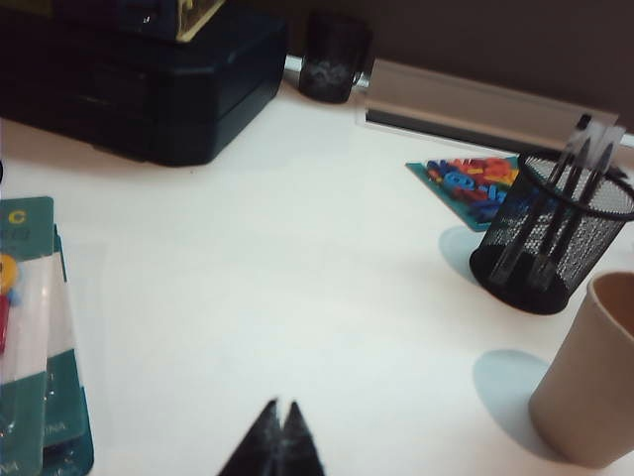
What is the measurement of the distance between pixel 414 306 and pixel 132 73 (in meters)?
0.287

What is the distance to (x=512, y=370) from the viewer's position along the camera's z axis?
0.987ft

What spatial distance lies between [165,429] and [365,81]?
586mm

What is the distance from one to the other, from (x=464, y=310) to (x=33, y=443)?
27.3cm

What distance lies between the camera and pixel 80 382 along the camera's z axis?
223 millimetres

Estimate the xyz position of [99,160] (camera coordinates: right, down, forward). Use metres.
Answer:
(-0.197, -0.069, 0.395)

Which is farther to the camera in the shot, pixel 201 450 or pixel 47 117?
pixel 47 117

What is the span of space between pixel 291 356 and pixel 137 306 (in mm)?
100

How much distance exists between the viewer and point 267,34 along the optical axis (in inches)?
19.39

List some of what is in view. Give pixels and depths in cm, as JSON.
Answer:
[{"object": "pens", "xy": [574, 168], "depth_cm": 34.9}]

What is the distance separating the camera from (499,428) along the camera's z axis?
263mm

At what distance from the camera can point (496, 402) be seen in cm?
27.7

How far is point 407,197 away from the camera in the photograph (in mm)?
455

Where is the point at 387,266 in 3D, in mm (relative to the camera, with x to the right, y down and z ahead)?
(50, 22, 361)

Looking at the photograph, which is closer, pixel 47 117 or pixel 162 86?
pixel 162 86

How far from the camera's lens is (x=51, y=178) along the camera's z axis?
0.362 m

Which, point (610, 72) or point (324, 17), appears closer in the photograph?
point (324, 17)

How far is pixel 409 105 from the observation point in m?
0.662
